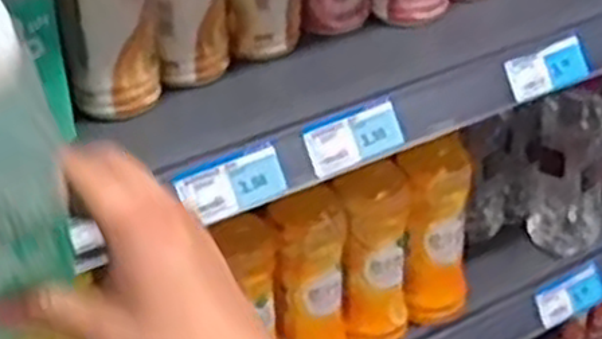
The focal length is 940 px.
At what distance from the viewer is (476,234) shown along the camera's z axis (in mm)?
1068

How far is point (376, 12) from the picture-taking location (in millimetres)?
805

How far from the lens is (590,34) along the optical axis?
2.907 ft

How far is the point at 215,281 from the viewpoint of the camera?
411 mm

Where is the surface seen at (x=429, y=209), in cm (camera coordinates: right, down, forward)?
(10.9, 3.4, 83.1)

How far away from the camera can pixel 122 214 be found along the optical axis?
15.89 inches

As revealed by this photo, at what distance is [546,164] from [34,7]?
1.887 feet

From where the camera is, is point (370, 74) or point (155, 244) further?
point (370, 74)

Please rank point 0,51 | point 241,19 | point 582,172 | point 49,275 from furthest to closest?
point 582,172 > point 241,19 > point 49,275 > point 0,51

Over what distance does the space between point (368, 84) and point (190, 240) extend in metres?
0.398

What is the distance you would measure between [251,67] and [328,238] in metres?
0.149

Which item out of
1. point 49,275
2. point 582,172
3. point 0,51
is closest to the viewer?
point 0,51

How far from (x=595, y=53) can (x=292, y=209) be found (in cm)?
32.3

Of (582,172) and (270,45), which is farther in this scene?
(582,172)

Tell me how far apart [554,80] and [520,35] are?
70mm

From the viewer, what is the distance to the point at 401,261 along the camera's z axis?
2.745 ft

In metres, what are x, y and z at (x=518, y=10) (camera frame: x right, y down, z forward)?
(0.192, -0.142, 0.858)

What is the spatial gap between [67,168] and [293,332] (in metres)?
0.439

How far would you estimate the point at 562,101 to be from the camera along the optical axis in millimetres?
941

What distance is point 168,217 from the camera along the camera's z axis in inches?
15.98

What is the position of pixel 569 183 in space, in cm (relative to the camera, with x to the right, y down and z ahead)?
(26.5, 1.3, 97.4)

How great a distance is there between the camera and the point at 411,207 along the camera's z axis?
824 millimetres

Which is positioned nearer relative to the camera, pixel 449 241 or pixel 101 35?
pixel 101 35
